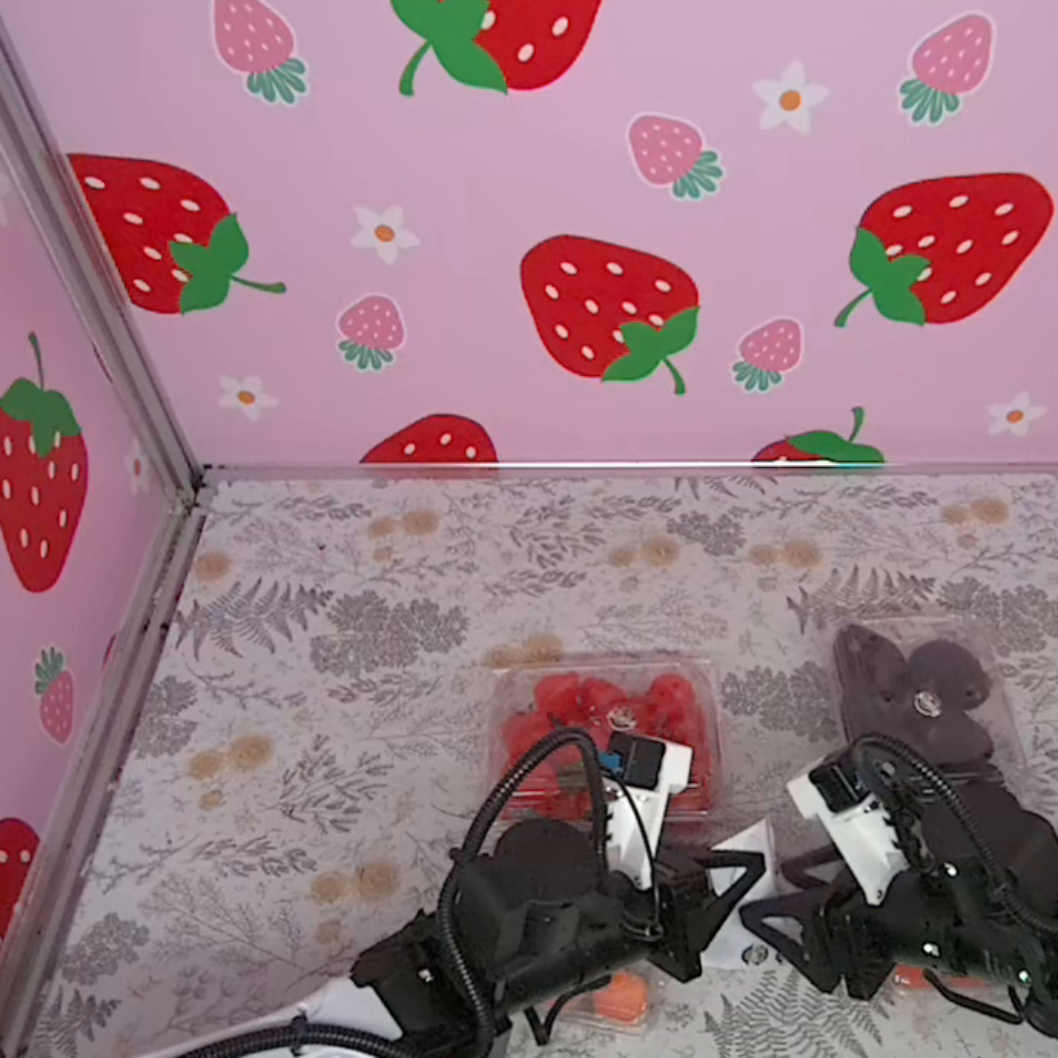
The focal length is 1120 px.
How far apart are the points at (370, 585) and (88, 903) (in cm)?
38.2
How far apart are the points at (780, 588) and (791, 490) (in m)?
0.142
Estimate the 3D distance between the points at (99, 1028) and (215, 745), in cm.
25.3
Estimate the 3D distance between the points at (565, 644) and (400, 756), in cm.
19.1
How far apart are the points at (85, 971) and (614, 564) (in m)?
0.590
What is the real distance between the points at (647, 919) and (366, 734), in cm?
44.0
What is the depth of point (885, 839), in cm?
70.5
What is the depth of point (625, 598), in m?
1.134
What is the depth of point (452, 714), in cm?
104.7
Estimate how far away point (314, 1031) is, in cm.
54.2
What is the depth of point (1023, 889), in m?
0.603
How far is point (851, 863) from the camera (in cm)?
70.0
